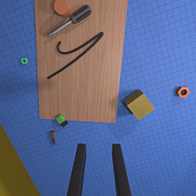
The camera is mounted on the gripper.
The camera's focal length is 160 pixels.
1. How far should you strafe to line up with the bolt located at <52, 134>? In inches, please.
4.9 left
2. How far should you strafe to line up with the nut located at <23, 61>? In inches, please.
7.2 left
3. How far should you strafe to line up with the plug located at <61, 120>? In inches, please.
3.8 left
